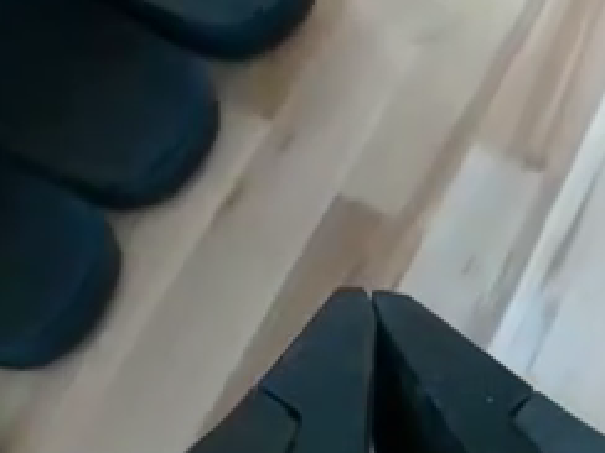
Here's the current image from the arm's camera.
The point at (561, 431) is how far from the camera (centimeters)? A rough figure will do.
Estimated at 7 centimetres.
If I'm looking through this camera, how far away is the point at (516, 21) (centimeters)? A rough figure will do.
I'd say 39 centimetres.
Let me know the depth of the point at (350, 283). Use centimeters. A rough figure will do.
Roughly 34 centimetres from the viewpoint.
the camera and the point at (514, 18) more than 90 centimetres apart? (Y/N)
N.
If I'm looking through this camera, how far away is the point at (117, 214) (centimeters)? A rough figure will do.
It's 36 centimetres away.
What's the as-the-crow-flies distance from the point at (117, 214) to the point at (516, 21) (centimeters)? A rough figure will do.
I'd say 21 centimetres.
